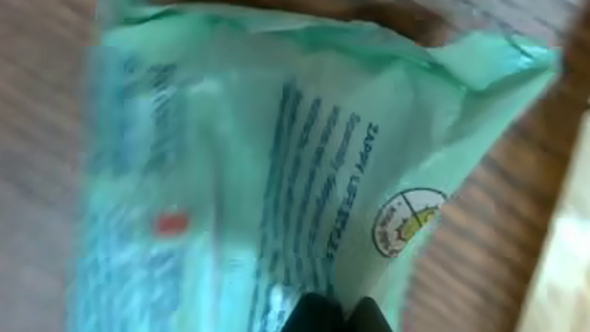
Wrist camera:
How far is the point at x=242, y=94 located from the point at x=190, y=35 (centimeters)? distance from the point at x=242, y=94 to the point at x=190, y=35 is roughly 1.6 cm
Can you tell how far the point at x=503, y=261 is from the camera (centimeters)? From the viewpoint of this photo, the point at x=503, y=261 is 12.8 cm away.
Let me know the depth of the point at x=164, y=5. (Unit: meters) From where the picture was taken, the point at x=164, y=5 is about 0.111 m away.
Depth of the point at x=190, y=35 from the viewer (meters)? The point at x=190, y=35 has a depth from the camera of 0.110 m.
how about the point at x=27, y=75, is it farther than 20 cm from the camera No.
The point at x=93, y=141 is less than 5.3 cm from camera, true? No.
